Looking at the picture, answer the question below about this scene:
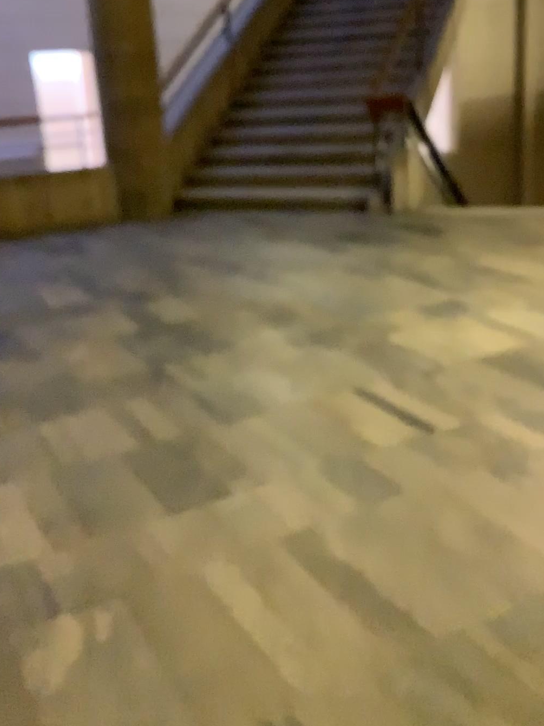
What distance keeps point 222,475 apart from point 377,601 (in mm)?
840

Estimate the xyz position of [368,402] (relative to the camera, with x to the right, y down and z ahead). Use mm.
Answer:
(376, 152, 3443)

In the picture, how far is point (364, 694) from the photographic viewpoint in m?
1.95

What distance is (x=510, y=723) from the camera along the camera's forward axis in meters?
1.84

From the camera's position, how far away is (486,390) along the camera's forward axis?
3492 millimetres

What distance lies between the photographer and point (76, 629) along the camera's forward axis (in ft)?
7.27

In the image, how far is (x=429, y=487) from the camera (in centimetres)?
279

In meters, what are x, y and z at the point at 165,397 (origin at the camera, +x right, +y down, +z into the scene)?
(-0.43, 0.14, 3.60)

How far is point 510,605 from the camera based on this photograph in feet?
7.23

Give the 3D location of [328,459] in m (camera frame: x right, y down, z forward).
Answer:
(0.19, 0.32, 3.01)

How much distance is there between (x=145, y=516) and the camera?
2731 millimetres

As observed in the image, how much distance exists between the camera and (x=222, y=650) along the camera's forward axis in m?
2.12

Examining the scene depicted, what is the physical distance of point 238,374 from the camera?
12.5 ft
